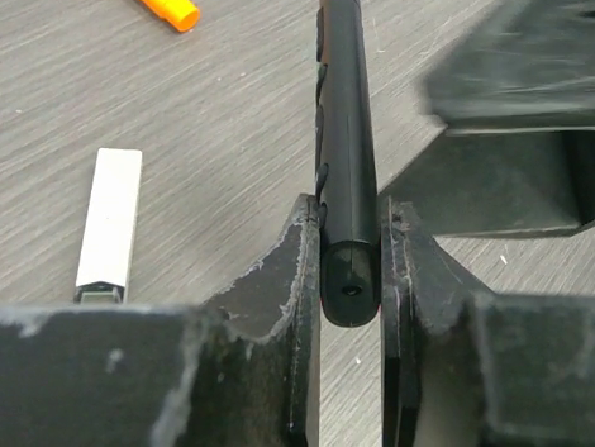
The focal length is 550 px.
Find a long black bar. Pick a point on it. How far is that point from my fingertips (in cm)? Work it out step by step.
Where the fingertips would meet: at (360, 212), depth ≈ 14.9 cm
Long black bar: at (347, 238), depth ≈ 11.0 cm
Ahead = object depth - fingertip depth = 11.0 - 14.9 = -3.9 cm
Right of the fingertips ≈ -0.2 cm
Down from the fingertips ≈ 0.1 cm
Total distance = sqrt(ahead^2 + right^2 + down^2) = sqrt((-3.9)^2 + (-0.2)^2 + 0.1^2) = 3.9 cm
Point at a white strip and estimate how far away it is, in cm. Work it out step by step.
Position in the image: (117, 177)
Edges: (101, 282), (123, 149)
Size in pixels = sqrt((123 - 101)^2 + (282 - 149)^2) = 135 px
Actual size ≈ 9.5 cm
Depth = focal length * actual size / size in pixels = 550 * 9.5 / 135 = 38.7 cm
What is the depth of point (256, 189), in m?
0.439
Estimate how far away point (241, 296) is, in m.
0.080
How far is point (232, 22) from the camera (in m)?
0.516
